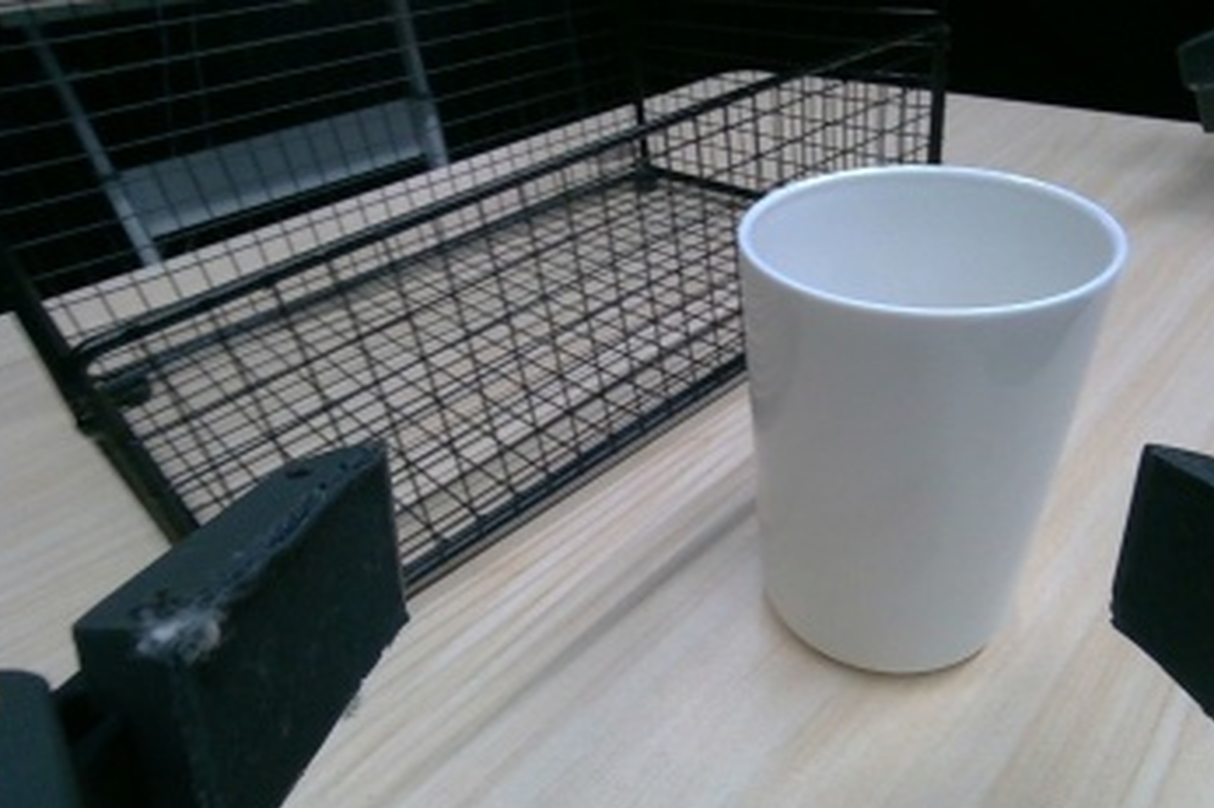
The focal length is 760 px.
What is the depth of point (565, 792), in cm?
16.4
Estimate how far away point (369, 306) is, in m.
0.366
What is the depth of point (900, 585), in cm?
15.9
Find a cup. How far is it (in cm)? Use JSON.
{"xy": [928, 410], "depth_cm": 13.1}
